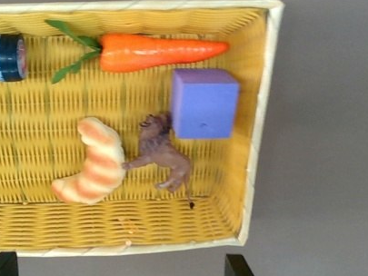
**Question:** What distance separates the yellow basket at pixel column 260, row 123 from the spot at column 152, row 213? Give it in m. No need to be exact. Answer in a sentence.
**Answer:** As the crow flies, the yellow basket at pixel column 260, row 123 to the spot at column 152, row 213 is 0.19 m.

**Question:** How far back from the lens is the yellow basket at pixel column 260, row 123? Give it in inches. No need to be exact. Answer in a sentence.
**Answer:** The yellow basket at pixel column 260, row 123 has a depth from the camera of 15 in.

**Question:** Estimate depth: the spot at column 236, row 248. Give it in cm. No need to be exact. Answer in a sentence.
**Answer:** Along the camera's viewing axis, the spot at column 236, row 248 is 55 cm out.

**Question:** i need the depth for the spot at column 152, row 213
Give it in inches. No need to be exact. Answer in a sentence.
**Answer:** The depth of the spot at column 152, row 213 is 18 in.

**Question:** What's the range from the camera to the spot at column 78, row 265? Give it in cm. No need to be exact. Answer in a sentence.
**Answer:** The spot at column 78, row 265 appears at a camera distance of 51 cm.

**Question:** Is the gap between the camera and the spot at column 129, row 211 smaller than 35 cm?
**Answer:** No.

